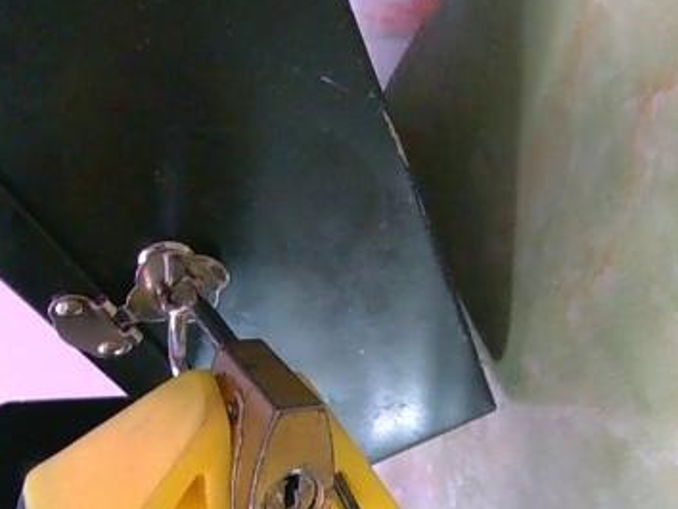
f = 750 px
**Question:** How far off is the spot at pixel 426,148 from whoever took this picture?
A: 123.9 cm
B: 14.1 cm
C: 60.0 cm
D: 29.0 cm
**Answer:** D

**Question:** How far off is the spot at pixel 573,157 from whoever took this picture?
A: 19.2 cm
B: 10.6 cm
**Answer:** A

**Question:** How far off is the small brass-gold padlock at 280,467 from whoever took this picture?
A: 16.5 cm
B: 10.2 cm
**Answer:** B

